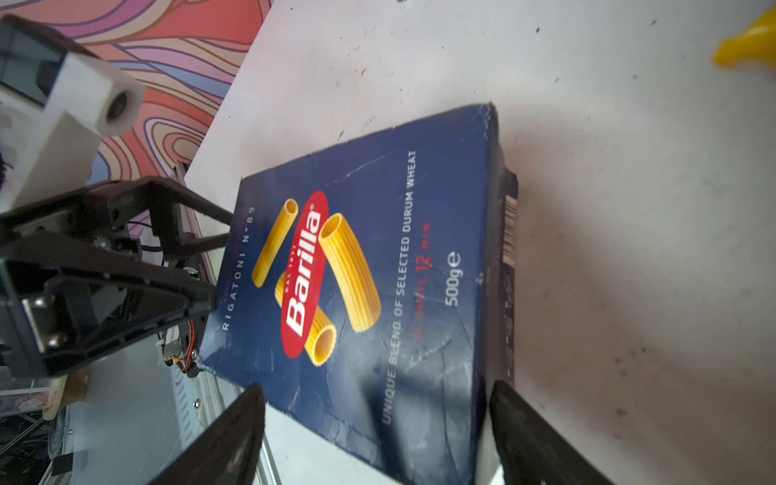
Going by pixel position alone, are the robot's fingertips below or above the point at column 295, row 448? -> Above.
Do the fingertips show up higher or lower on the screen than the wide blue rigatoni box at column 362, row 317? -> Lower.
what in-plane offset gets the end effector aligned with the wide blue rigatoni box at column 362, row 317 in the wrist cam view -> 0.3cm to the left, 0.6cm up.
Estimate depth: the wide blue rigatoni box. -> 11.9cm.
